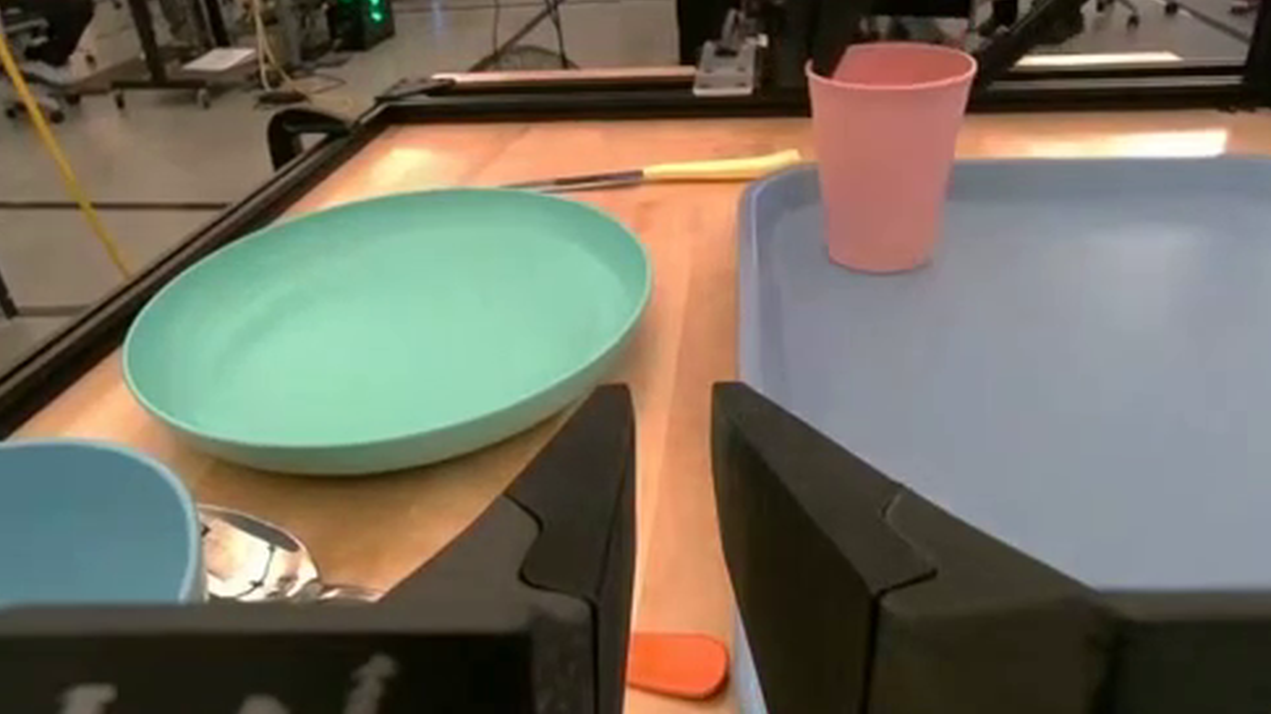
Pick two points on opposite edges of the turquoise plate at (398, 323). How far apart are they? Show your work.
Physical span ≈ 24.3 cm
Opposite edges: (129, 385), (650, 281)
Apparent span = √((650 − 129)² + (385 − 281)²) = 531 px
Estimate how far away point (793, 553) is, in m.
0.075
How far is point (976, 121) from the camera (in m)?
0.756
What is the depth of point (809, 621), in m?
0.072
